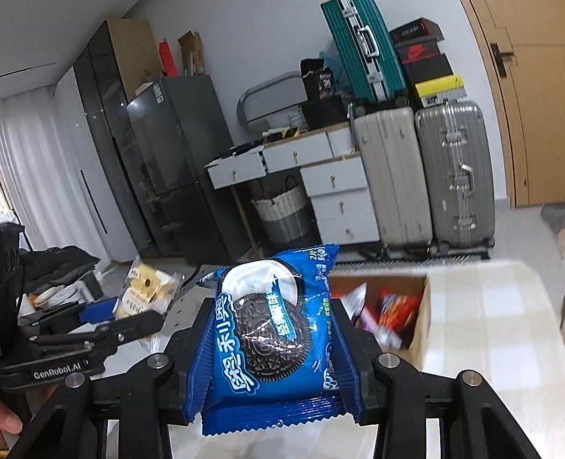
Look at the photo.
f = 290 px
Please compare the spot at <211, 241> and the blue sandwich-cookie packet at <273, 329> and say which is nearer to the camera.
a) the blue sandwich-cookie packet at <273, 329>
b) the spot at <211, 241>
a
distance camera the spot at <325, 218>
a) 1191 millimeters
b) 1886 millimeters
b
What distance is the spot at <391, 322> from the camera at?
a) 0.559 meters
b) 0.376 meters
b
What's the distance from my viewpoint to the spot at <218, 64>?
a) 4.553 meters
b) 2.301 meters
b
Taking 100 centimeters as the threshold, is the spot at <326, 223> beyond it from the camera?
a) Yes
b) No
a
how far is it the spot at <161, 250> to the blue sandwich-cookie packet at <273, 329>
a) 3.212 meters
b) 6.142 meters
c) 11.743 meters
a
